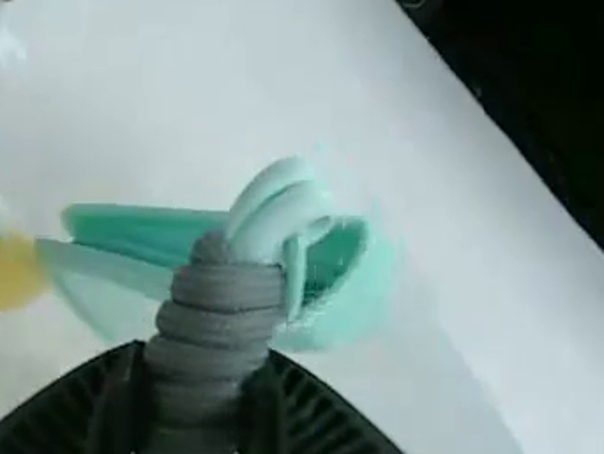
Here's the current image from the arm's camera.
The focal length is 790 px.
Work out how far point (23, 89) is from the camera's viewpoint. It's 0.360 m away.
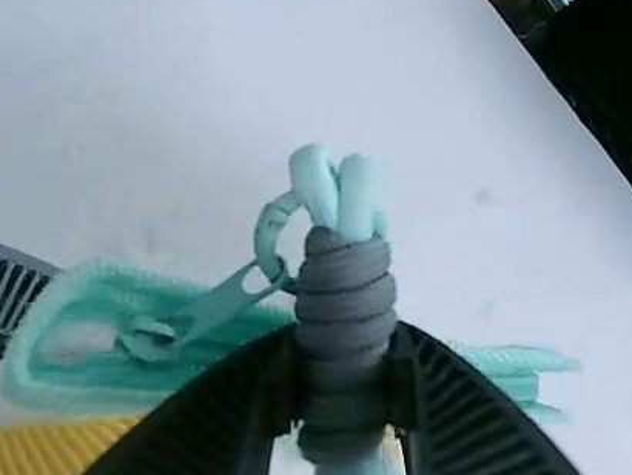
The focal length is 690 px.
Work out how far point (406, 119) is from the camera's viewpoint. It's 0.426 m away.
